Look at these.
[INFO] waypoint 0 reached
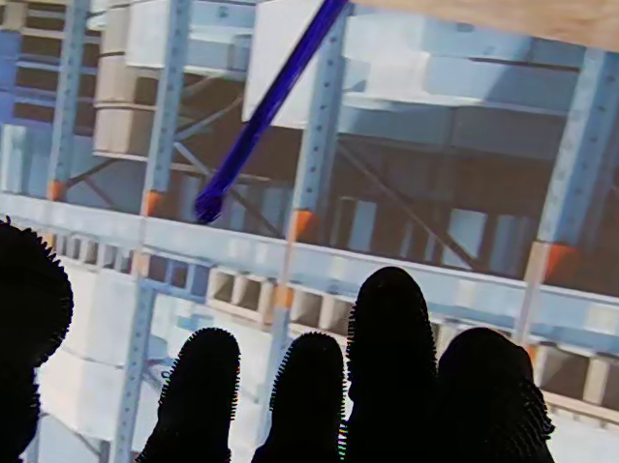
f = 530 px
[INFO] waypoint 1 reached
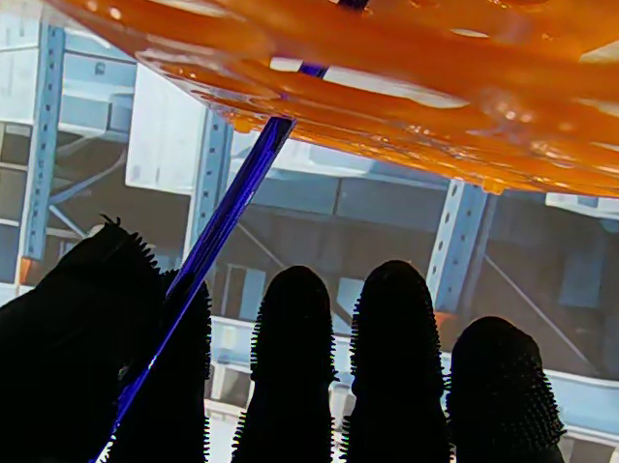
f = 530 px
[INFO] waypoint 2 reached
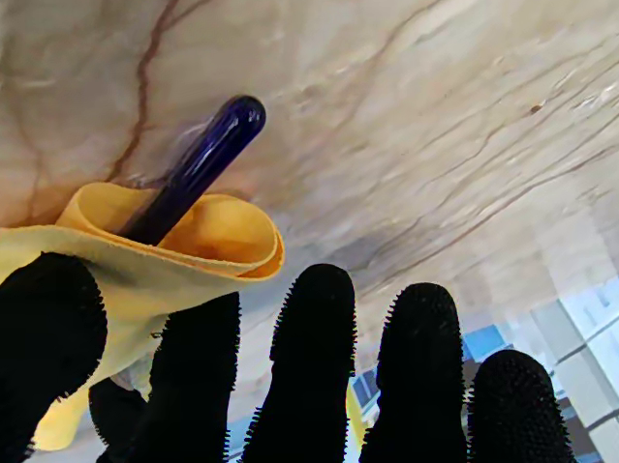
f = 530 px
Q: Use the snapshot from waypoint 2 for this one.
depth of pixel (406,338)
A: 11.2 cm
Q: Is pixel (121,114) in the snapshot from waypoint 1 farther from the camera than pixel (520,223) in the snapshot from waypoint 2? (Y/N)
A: Y
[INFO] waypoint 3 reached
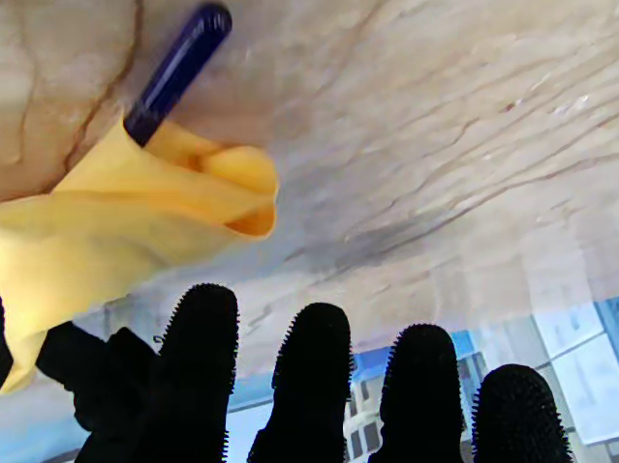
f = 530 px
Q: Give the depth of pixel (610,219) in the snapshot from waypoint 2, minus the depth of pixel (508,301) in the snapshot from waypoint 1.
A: -28.2 cm
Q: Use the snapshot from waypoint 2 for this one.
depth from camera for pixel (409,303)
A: 11.6 cm
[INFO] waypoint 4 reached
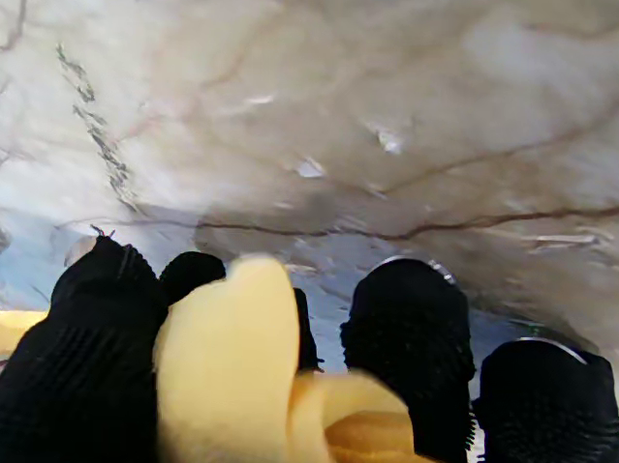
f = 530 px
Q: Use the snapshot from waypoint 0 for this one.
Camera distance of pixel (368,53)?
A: 50.4 cm
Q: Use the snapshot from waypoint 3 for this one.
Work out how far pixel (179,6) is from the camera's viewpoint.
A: 8.6 cm
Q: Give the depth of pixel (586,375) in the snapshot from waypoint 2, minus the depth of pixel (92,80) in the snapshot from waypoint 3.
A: 25.0 cm
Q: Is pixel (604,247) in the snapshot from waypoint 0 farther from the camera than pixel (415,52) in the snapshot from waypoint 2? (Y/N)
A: Y
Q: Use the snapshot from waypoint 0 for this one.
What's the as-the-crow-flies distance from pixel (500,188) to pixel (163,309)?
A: 33.4 cm
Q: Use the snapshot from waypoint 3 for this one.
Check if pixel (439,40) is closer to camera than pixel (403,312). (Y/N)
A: Y
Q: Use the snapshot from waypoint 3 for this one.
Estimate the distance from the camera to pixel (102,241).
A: 11.3 cm
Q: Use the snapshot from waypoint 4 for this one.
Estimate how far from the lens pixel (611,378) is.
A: 9.5 cm
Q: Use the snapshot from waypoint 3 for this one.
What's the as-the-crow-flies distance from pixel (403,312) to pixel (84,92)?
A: 23.7 cm
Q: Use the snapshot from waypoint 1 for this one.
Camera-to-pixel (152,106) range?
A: 46.3 cm
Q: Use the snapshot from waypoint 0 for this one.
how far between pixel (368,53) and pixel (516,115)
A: 14.1 cm
